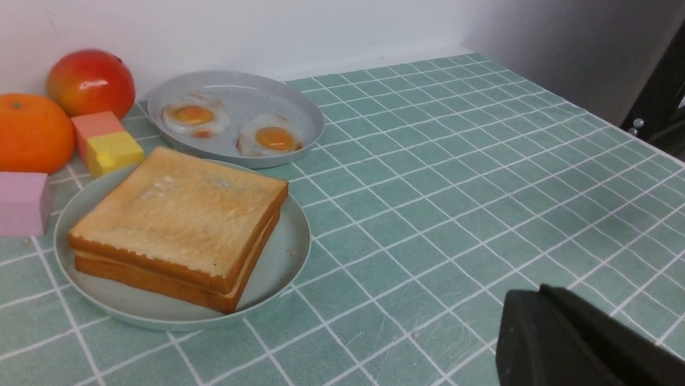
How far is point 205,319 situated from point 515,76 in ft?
2.814

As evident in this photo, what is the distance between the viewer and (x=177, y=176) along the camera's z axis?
1.336 ft

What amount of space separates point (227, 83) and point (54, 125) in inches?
10.02

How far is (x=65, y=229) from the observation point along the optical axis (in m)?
0.390

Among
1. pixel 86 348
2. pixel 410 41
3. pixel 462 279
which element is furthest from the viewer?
pixel 410 41

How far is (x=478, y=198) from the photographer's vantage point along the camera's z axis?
59.0cm

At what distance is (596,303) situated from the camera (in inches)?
18.72

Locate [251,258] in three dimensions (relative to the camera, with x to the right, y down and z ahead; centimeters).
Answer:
(-7.0, 5.0, 38.6)

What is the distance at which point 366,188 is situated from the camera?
1.833ft

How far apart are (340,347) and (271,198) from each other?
131mm

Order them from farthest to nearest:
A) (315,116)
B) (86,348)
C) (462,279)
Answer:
(315,116)
(462,279)
(86,348)

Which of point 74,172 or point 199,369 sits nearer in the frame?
point 199,369

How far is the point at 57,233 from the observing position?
1.238 ft

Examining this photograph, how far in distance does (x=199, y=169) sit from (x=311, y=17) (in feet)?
1.184

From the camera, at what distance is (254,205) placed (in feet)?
1.323

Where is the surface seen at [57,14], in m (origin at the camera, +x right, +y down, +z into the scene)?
(-0.272, -0.170, 0.487)

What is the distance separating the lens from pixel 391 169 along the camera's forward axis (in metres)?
0.603

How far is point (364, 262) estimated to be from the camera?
1.490 ft

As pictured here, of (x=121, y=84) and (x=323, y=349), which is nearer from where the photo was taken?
(x=323, y=349)

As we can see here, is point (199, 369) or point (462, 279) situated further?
point (462, 279)

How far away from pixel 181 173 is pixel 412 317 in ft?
0.727

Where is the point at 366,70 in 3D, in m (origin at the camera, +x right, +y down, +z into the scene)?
(0.040, -0.206, 0.860)

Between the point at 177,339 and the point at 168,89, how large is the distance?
352 mm
